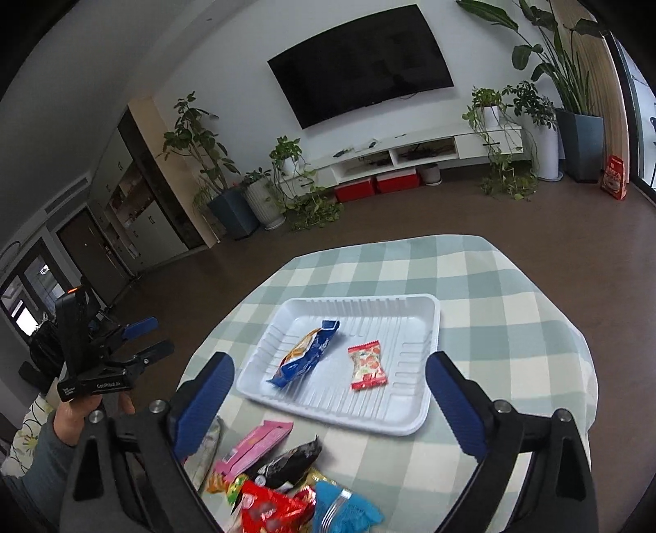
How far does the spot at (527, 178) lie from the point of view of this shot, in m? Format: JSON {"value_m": 1.16}
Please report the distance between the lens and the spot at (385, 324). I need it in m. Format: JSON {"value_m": 0.35}
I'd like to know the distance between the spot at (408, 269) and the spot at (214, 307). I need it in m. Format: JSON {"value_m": 1.63}
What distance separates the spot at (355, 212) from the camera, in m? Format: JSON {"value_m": 1.87}
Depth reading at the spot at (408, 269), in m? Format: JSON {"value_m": 0.42}
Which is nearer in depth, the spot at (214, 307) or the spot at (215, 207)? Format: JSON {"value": "spot at (214, 307)"}
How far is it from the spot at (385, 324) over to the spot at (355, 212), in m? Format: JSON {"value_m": 1.64}
